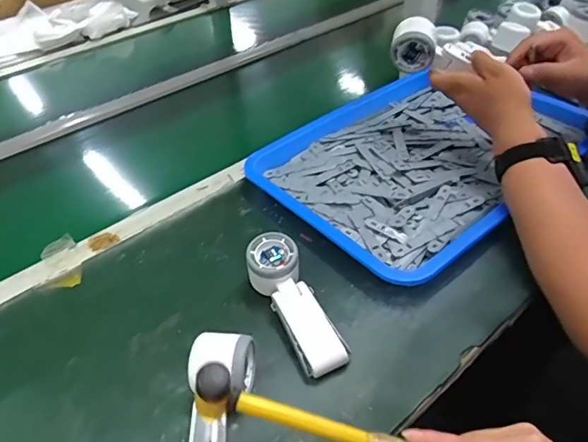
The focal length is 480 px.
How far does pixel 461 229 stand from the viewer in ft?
1.963

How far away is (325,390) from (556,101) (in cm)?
60.6

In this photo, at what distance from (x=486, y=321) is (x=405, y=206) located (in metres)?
0.176

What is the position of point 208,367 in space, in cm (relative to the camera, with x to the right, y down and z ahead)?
(-5.9, 10.1, 33.4)

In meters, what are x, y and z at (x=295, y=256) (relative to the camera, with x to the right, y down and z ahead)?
(0.002, 0.040, 0.548)

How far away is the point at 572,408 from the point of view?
21.91 inches

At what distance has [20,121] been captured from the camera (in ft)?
4.842

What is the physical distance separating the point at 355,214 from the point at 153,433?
1.131ft

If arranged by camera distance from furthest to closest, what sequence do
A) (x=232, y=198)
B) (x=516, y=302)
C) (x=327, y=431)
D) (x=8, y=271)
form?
(x=8, y=271) → (x=232, y=198) → (x=516, y=302) → (x=327, y=431)

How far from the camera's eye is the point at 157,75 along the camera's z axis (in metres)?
1.389

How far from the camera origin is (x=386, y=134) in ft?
2.510

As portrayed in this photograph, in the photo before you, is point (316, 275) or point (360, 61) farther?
point (360, 61)

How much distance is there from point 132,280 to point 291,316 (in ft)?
0.703

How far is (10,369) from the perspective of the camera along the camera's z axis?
20.36 inches

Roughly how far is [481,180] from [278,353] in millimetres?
376

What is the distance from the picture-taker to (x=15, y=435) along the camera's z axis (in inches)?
18.36

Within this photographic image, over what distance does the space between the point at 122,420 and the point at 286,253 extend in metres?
0.237

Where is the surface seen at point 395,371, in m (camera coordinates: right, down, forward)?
(0.102, 0.152, 0.489)

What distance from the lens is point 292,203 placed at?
2.110 ft

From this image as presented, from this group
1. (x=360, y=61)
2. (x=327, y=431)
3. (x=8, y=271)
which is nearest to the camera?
(x=327, y=431)

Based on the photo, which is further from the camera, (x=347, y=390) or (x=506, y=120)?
(x=506, y=120)

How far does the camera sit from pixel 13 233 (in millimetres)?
1791

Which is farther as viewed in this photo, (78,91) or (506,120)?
(78,91)
